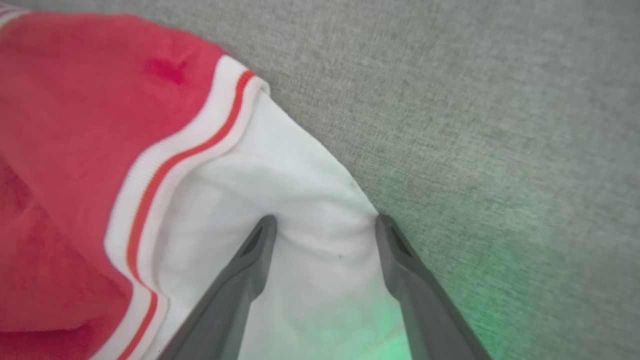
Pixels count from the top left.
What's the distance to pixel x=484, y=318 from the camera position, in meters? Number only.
0.087
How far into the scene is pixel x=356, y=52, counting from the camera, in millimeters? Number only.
86
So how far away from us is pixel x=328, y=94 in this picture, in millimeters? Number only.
88
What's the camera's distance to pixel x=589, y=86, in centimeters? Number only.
7.6
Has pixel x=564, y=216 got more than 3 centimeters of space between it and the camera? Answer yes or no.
yes
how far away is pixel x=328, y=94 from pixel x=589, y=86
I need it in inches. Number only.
3.3
